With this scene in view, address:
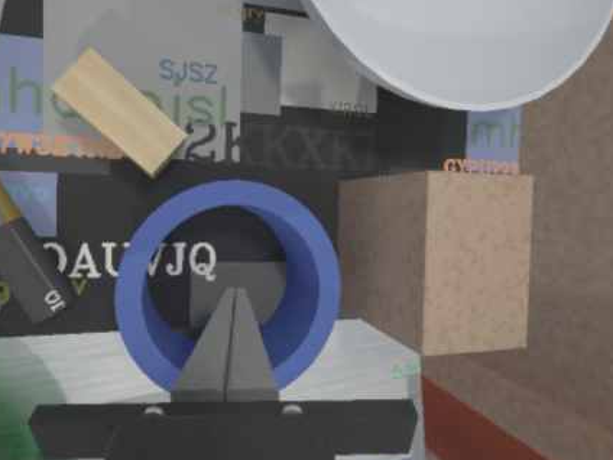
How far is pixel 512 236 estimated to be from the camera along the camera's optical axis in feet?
0.560

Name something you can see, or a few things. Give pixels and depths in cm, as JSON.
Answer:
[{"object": "block", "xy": [120, 113], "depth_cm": 15.6}, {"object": "box", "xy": [438, 258], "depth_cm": 15.9}, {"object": "battery", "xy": [9, 242], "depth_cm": 15.6}]

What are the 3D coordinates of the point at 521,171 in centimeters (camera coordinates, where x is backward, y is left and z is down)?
(-60.0, -30.0, -8.6)

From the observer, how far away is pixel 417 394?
260 mm

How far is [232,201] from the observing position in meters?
0.162

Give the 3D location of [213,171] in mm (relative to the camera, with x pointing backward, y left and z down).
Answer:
(-204, 51, -32)

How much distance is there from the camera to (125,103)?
15.6 cm

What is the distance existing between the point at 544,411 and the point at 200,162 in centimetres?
63.7

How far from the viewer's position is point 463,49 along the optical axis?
239 millimetres

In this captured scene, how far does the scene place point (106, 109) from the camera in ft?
0.505

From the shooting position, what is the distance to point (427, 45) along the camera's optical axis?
0.238m

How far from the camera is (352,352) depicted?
0.793 ft
